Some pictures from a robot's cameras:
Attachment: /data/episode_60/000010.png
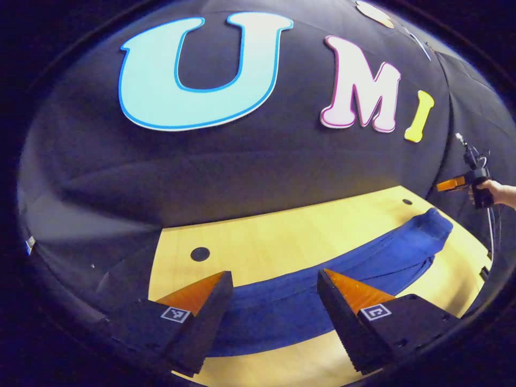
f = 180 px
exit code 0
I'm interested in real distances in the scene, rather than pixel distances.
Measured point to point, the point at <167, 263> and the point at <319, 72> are 0.62 m apart.
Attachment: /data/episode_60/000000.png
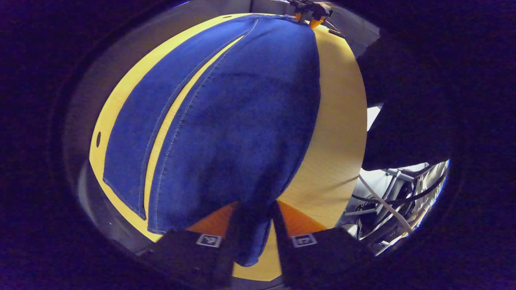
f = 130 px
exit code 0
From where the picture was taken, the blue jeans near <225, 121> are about 0.13 m away.
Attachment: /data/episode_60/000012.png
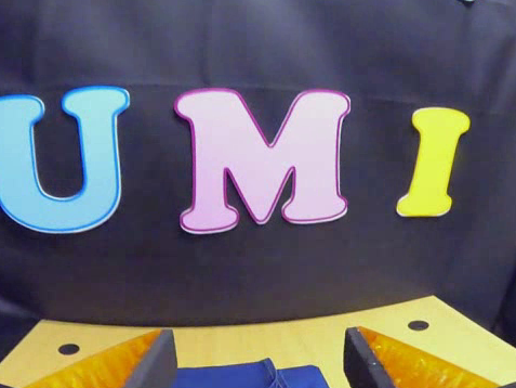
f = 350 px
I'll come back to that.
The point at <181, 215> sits 0.63 m from the camera.
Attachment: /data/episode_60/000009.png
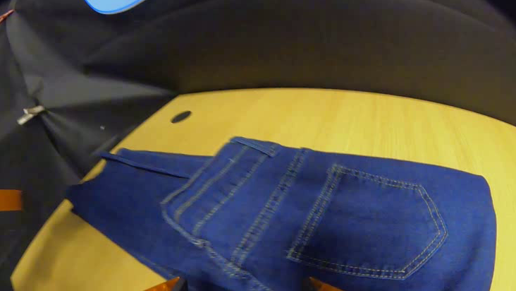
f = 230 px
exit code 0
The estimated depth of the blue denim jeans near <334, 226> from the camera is 0.18 m.
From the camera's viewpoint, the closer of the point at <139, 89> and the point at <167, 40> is the point at <167, 40>.
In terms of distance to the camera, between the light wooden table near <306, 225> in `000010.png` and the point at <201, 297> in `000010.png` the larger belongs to the light wooden table near <306, 225> in `000010.png`.
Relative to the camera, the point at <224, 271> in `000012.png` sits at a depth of 0.69 m.
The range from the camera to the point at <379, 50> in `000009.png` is 0.31 m.
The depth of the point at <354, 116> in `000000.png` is 0.15 m.
